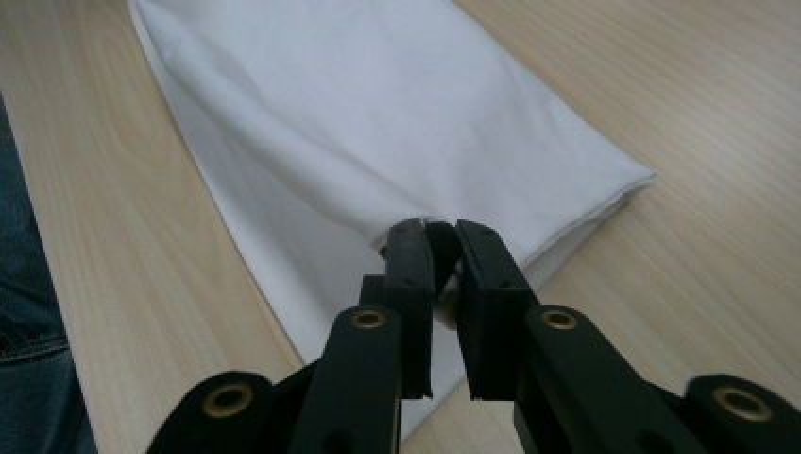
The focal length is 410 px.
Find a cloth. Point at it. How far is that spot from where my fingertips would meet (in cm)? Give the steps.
Where the fingertips would meet: at (432, 250), depth ~ 11.2 cm
Cloth: at (365, 120), depth ~ 21.4 cm
Ahead = object depth - fingertip depth = 21.4 - 11.2 = 10.2 cm
Right of the fingertips ~ -2.7 cm
Down from the fingertips ~ -6.2 cm
Total distance = sqrt(ahead**2 + right**2 + down**2) = sqrt(10.2**2 + (-2.7)**2 + (-6.2)**2) = 12.2 cm
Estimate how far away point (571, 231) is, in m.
0.186
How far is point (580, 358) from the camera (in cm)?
6.1
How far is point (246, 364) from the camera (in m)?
0.162
